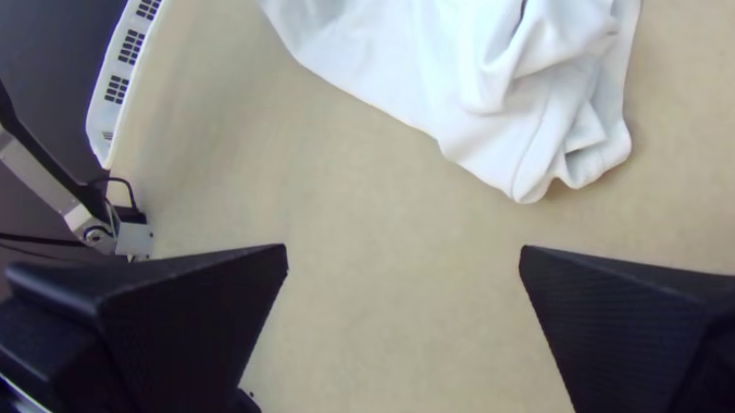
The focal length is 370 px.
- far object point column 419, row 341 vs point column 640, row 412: point column 419, row 341
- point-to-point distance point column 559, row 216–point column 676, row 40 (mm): 153
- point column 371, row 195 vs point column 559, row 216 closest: point column 559, row 216
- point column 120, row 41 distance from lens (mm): 860
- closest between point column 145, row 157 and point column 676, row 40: point column 676, row 40
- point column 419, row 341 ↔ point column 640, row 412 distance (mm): 231
